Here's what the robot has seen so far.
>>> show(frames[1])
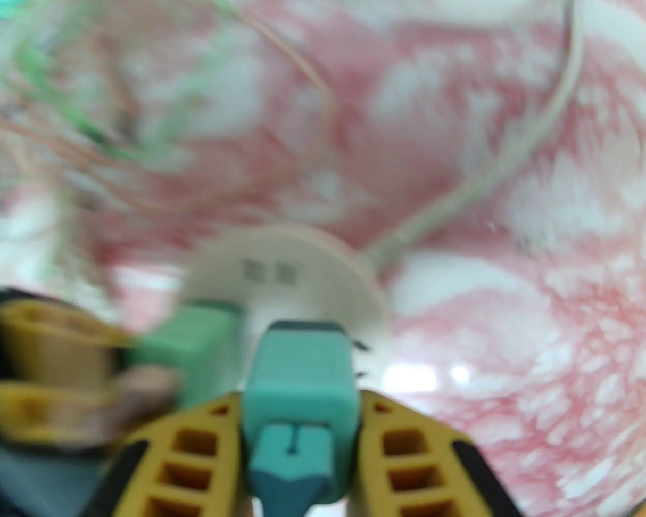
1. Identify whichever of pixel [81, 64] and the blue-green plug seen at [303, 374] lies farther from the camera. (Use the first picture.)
pixel [81, 64]
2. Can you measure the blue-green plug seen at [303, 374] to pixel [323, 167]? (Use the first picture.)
10.3 cm
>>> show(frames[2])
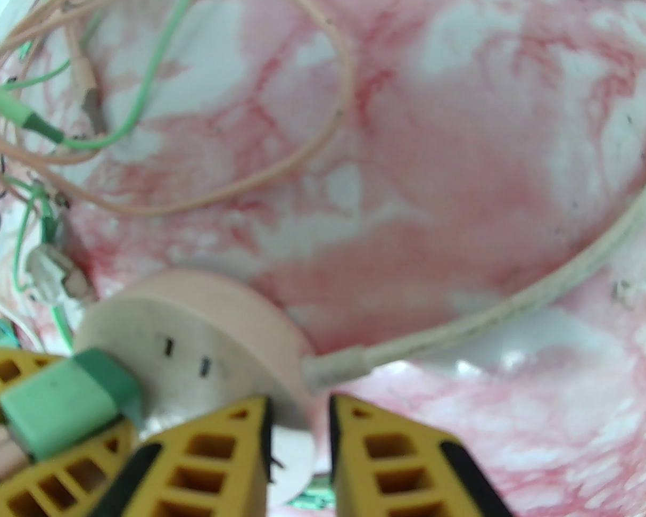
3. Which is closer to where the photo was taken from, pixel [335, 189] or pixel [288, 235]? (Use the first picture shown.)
pixel [288, 235]
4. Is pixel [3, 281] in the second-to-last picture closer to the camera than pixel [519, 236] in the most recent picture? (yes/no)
no
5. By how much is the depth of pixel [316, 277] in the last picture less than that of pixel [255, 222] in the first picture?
5.3 cm
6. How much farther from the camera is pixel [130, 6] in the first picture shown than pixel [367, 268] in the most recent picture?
4.7 cm
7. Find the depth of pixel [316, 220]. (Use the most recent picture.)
10.6 cm
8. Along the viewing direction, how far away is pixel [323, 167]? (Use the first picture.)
15.5 cm
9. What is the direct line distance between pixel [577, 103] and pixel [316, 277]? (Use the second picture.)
9.7 cm
